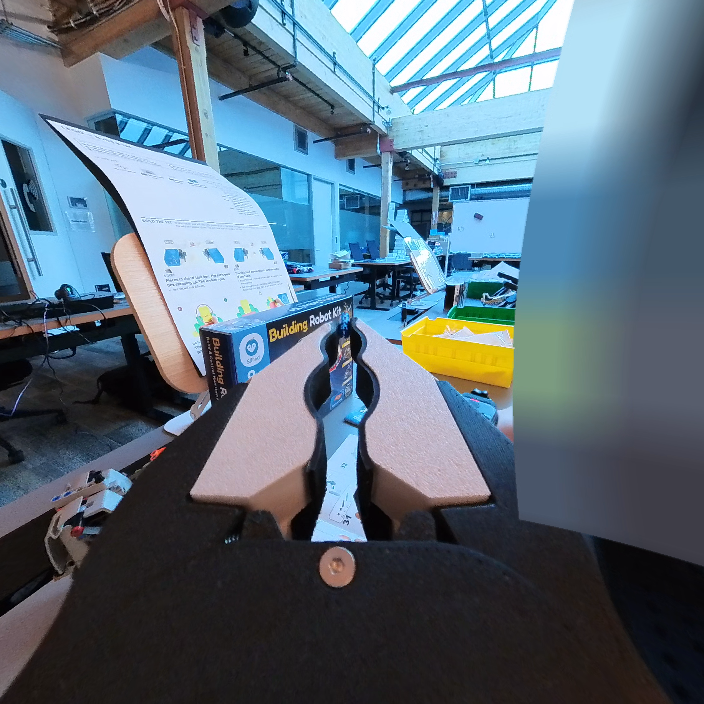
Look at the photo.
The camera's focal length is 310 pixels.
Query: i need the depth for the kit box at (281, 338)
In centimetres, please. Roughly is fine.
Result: 45 cm
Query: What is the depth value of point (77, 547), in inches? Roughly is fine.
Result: 10 in
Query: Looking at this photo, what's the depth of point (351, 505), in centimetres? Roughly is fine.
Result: 40 cm
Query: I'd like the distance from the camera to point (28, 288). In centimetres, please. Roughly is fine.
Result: 288 cm
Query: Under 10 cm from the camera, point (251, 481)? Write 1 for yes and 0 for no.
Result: 1
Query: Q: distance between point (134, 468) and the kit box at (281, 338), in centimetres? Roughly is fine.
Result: 30 cm
